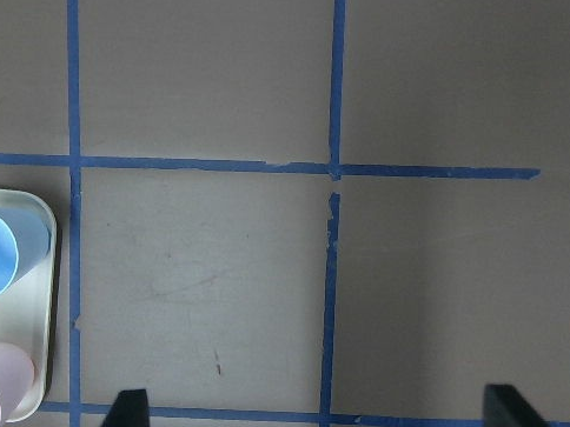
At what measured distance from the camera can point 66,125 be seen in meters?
0.494

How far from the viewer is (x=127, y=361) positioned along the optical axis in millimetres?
521

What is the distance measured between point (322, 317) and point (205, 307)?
11.0 centimetres

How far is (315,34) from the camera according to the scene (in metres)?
0.485

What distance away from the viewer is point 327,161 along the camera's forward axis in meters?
0.498

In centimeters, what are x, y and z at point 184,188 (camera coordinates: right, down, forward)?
(-9.3, -2.3, 50.1)

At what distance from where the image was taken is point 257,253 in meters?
0.508

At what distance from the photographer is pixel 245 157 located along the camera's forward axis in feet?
1.632

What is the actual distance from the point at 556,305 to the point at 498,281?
0.192 ft

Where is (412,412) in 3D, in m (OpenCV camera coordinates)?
(0.121, 0.189, 0.527)

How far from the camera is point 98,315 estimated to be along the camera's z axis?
0.515 metres

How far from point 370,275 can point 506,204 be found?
140 millimetres

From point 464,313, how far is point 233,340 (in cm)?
21.7

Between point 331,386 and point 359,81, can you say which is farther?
point 331,386

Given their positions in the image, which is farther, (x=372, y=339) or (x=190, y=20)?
(x=372, y=339)

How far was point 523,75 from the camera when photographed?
48.9 centimetres

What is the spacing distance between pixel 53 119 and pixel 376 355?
1.219 ft

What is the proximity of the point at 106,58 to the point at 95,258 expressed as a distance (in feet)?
0.605

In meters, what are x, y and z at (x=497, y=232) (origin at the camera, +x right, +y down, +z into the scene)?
(0.194, 0.017, 0.506)

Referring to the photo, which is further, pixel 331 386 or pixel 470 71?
pixel 331 386

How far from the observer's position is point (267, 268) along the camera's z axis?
20.07 inches
